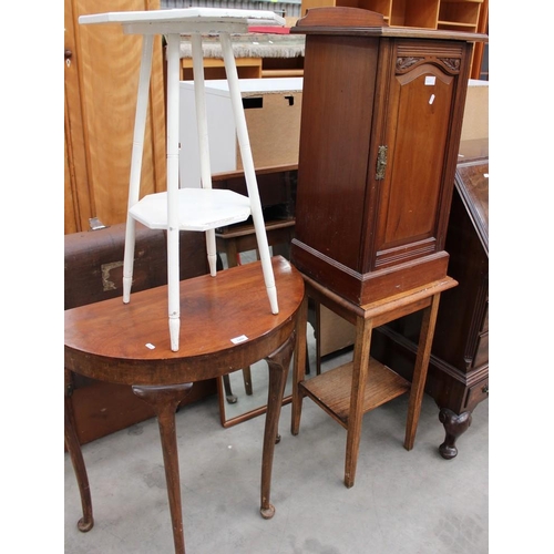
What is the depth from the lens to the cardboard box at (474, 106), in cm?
261.7
